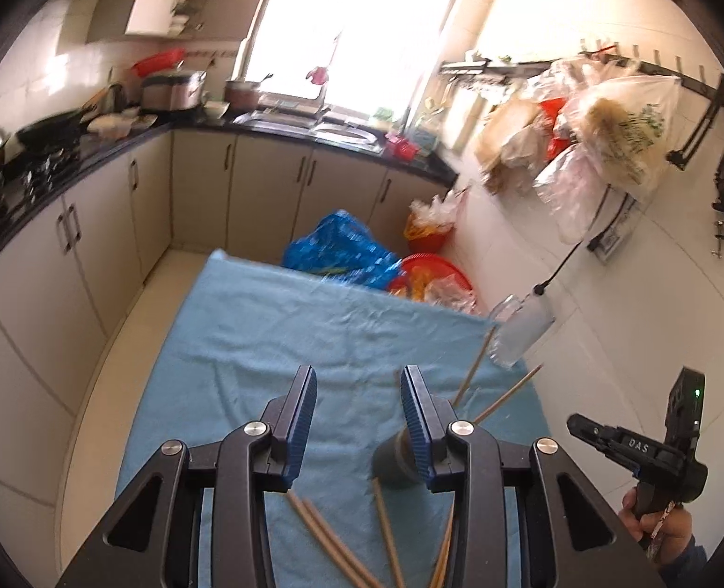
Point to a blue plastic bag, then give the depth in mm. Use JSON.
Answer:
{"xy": [339, 250], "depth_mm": 899}

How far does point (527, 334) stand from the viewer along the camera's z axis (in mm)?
505

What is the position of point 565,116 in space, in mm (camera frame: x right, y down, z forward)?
(454, -399, 427)

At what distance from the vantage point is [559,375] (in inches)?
23.48

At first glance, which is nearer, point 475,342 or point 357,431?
point 357,431

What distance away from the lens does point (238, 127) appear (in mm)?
1085

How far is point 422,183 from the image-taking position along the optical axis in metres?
1.343

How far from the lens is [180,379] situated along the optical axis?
12.60 inches

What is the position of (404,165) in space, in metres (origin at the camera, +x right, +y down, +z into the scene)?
(0.203, -0.620, 1.280)

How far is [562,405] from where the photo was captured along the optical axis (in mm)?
560

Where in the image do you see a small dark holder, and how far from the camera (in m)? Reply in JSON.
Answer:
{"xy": [392, 460], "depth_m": 0.281}

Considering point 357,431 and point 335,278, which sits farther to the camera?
point 335,278

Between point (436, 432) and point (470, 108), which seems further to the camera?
point (470, 108)

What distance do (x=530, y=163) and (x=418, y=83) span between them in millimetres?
1197

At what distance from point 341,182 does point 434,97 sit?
845mm

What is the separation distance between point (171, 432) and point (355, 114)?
190.1 cm

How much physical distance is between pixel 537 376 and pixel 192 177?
167.7cm

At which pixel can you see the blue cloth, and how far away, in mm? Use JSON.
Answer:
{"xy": [250, 343], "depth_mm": 406}

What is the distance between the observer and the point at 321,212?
1.419 metres

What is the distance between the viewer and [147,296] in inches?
46.56
